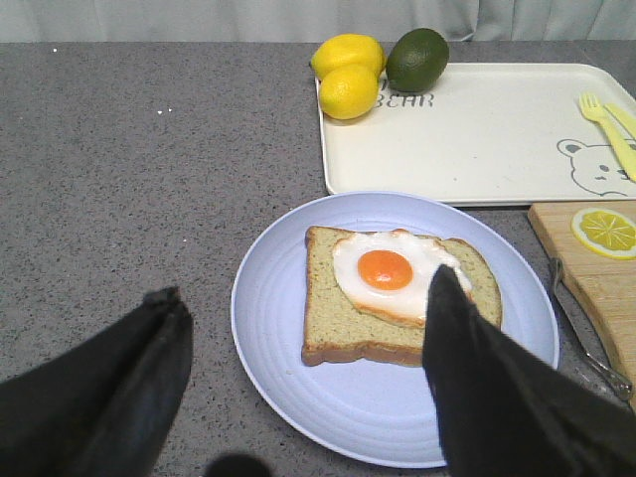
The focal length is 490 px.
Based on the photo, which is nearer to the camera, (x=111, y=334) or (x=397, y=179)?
(x=111, y=334)

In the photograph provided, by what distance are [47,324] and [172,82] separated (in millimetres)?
351

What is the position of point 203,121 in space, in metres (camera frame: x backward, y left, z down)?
(-0.550, 0.130, -0.107)

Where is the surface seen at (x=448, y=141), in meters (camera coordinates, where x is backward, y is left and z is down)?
(-0.532, -0.142, -0.081)

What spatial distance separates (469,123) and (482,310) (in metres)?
0.279

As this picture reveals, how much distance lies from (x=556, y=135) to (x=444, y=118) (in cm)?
12.3

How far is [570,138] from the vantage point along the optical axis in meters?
0.541

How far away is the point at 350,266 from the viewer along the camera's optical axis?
14.22 inches

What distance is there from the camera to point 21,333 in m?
0.351

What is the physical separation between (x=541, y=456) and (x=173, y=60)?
2.189 ft

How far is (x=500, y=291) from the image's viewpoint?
1.220 ft

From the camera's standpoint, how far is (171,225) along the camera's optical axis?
0.433m

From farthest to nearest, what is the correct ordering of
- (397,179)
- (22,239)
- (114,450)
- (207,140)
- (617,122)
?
(617,122) > (207,140) > (397,179) > (22,239) > (114,450)

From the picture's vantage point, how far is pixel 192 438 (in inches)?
11.92

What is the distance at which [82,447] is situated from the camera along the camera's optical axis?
0.069 m

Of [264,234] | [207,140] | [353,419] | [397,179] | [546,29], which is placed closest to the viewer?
[353,419]

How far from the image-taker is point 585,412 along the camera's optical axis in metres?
0.069

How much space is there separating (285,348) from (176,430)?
0.278 feet

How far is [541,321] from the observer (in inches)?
13.49

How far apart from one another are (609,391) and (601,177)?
0.797ft

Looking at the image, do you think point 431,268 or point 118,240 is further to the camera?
point 118,240

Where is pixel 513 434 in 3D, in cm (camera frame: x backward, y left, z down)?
(-7.7, -3.1, 3.4)

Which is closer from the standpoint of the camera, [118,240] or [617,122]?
[118,240]
